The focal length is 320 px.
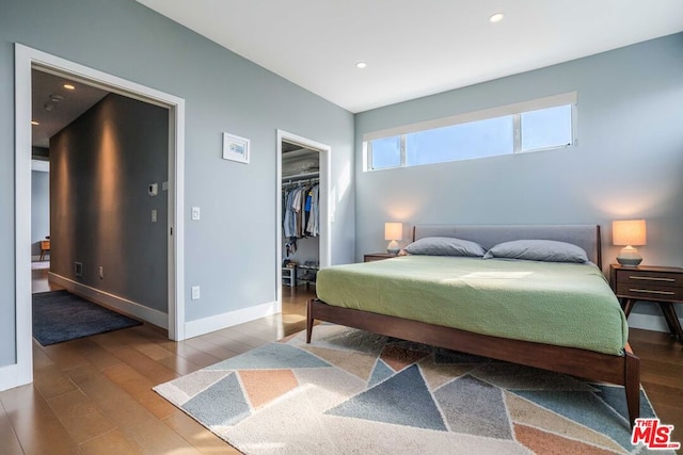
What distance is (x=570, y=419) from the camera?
1.57 meters

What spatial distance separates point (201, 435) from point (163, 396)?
0.47 metres

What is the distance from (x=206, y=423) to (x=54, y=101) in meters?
4.77

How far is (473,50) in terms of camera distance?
10.3 feet

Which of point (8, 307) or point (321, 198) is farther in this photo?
point (321, 198)

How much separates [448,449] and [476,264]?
182 centimetres

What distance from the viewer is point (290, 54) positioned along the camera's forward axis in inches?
128

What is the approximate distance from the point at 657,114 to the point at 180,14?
4341 millimetres

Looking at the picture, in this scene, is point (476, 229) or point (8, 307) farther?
point (476, 229)

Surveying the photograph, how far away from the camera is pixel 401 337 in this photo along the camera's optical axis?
2.16 m

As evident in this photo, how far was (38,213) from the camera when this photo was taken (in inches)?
341

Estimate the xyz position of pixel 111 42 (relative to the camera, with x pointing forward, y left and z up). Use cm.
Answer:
(233, 168, 136)

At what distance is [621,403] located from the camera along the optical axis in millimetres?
1697

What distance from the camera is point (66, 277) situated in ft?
16.3

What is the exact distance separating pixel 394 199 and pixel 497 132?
5.08 ft

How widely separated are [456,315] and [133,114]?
3809 mm

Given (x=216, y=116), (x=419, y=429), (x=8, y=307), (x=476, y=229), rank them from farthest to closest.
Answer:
(x=476, y=229), (x=216, y=116), (x=8, y=307), (x=419, y=429)

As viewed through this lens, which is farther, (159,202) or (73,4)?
(159,202)

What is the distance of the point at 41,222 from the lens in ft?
28.4

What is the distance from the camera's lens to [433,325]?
2.03 m

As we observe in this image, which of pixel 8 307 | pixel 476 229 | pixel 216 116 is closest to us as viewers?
pixel 8 307

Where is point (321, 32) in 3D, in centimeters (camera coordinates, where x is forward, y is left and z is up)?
(286, 18, 175)

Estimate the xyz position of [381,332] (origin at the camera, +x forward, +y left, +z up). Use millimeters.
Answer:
(2262, -283, -748)
